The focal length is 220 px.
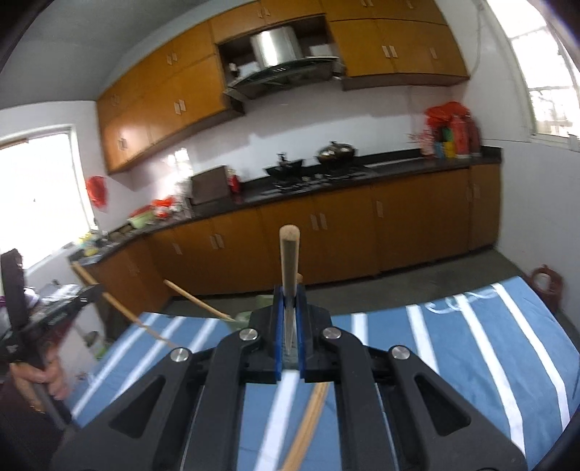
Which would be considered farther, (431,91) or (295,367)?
(431,91)

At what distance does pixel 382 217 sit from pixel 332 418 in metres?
1.319

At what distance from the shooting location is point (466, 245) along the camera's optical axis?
4.400 feet

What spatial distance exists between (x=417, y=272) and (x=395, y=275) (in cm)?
17.9

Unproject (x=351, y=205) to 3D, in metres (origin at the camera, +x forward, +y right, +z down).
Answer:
(1.389, 0.399, -0.198)

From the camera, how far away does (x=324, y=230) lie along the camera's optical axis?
1477 mm

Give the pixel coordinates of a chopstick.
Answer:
[289, 268]

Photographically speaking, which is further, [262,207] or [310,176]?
[310,176]

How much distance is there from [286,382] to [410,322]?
0.948 feet

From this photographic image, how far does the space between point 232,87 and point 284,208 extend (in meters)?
0.971

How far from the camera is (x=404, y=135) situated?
163.1cm

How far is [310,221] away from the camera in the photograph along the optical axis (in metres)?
1.467

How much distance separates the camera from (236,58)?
1539mm

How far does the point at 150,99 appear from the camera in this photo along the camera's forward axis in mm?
1434

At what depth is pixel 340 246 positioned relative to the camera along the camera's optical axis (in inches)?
59.38

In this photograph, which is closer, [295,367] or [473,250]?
[295,367]

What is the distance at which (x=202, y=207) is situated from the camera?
6.115 ft

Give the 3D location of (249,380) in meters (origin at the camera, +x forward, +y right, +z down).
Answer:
(0.065, -0.014, 0.050)
